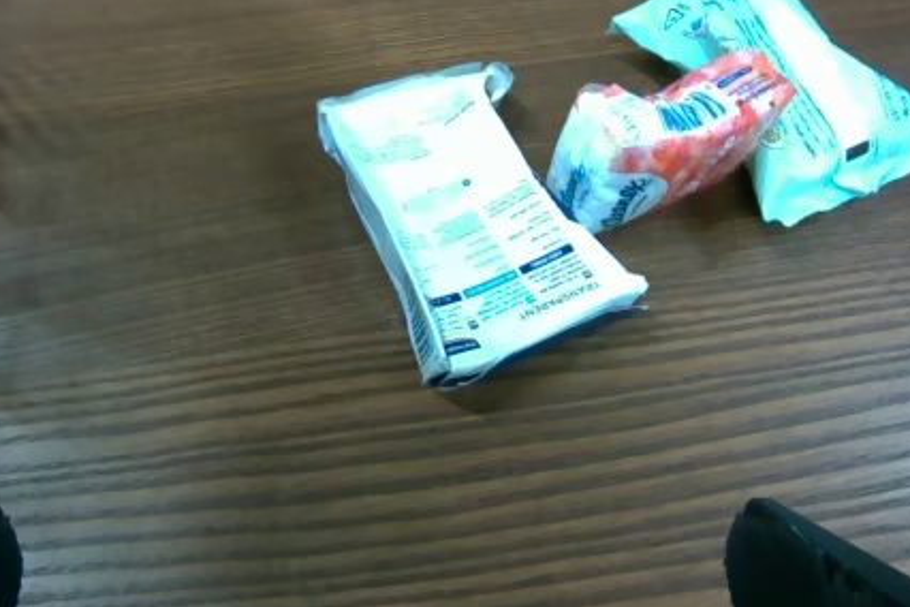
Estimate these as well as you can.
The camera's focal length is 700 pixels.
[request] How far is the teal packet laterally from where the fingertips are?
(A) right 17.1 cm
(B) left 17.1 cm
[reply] A
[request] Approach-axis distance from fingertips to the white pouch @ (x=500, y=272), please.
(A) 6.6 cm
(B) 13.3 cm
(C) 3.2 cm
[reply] B
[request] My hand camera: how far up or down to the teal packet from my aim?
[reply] Up 1.6 cm
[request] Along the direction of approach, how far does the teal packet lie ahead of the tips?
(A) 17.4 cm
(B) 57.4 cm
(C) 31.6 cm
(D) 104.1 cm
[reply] A
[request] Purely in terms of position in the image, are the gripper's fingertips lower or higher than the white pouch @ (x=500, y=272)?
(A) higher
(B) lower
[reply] B
